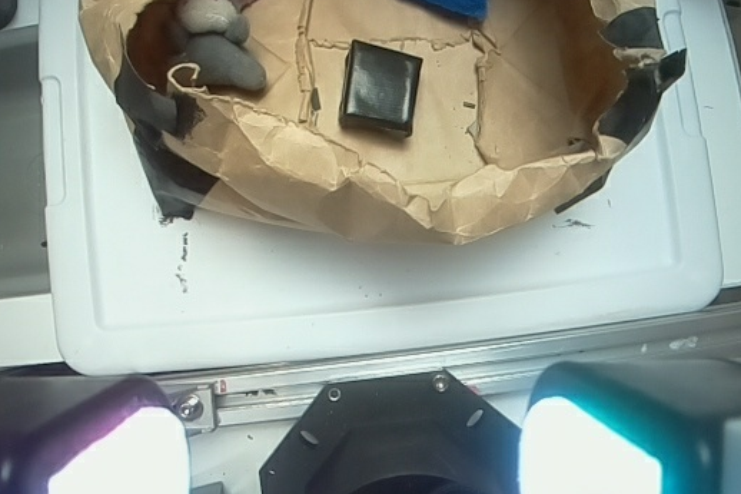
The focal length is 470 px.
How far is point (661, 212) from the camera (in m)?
0.28
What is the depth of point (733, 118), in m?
0.28
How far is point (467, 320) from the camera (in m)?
0.28
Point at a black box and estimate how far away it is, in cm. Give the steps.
Position in the image: (379, 88)
Edges: (374, 130), (386, 47)
Apparent span = √((386 − 374)² + (130 − 47)²) = 84 px
Physical span ≈ 4.8 cm
Distance from the camera = focal length × physical span / apparent span = 470 × 4.8 / 84 = 26.9 cm
